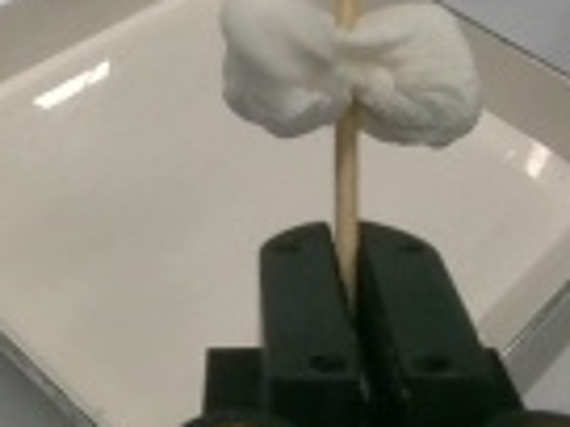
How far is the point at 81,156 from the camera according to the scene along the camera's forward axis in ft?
0.72

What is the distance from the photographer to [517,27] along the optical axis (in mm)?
280

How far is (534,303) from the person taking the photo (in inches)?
8.02

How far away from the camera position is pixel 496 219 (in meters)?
0.22

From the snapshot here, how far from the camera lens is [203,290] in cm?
19.6

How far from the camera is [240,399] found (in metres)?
0.08

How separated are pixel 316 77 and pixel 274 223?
0.11 m

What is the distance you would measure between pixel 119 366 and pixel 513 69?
12.8 centimetres

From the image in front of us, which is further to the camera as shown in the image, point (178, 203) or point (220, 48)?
point (220, 48)

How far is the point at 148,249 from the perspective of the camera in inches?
7.96

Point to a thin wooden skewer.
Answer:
(345, 173)

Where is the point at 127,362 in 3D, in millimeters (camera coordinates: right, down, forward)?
(-32, 30, 182)

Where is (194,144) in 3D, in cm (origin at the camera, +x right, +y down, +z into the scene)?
(-2.3, -1.7, 22.6)

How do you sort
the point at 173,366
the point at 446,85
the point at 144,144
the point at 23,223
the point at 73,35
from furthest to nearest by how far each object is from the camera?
the point at 73,35
the point at 144,144
the point at 23,223
the point at 173,366
the point at 446,85

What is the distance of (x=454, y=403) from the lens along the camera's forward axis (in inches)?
2.89

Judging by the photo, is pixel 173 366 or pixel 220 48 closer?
pixel 173 366

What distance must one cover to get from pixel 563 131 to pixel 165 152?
10.1 cm

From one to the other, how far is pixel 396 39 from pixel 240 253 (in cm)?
11.1
